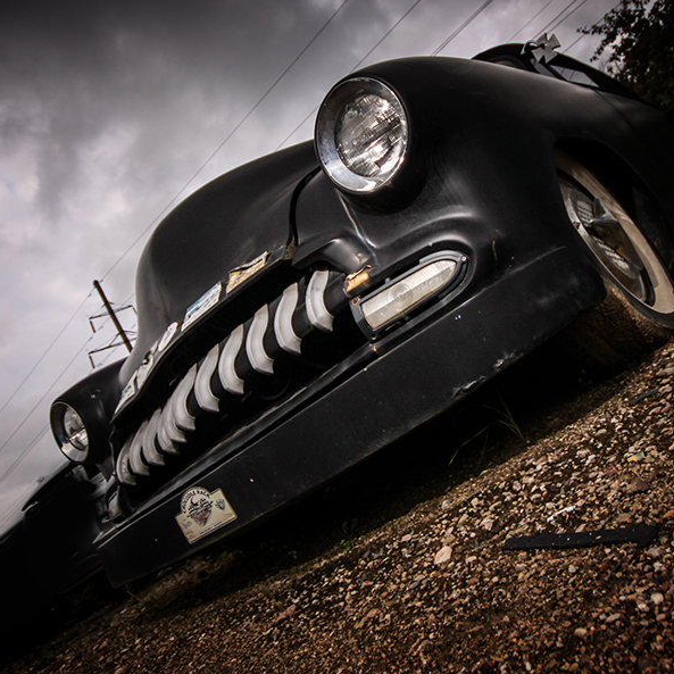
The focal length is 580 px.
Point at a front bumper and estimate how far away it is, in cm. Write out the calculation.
Position in the image: (364, 408)
Opposite edges: (105, 568), (592, 268)
Span in the image = √((592 − 105)² + (568 − 268)²) = 572 px
Actual span ≈ 139.5 cm
Distance = focal length × actual span ÷ span in the image = 580 × 139.5 ÷ 572 = 141.5 cm
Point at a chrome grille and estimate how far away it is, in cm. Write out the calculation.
Position in the image: (231, 377)
Opposite edges: (119, 477), (342, 277)
Span in the image = √((342 − 119)² + (477 − 277)²) = 300 px
Actual span ≈ 86.4 cm
Distance = focal length × actual span ÷ span in the image = 580 × 86.4 ÷ 300 = 167.0 cm
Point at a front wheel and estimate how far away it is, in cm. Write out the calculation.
Position in the image: (622, 268)
Opposite edges: (576, 161), (640, 352)
Span in the image = √((640 − 576)² + (352 − 161)²) = 201 px
Actual span ≈ 64.9 cm
Distance = focal length × actual span ÷ span in the image = 580 × 64.9 ÷ 201 = 187.3 cm
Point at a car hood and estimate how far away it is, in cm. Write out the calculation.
Position in the image: (215, 240)
Opposite edges: (119, 379), (310, 142)
Span in the image = √((310 − 119)² + (379 − 142)²) = 304 px
Actual span ≈ 112.4 cm
Distance = focal length × actual span ÷ span in the image = 580 × 112.4 ÷ 304 = 214.4 cm
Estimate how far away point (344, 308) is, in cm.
153.5
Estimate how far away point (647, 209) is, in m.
2.253
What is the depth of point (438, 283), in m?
1.438
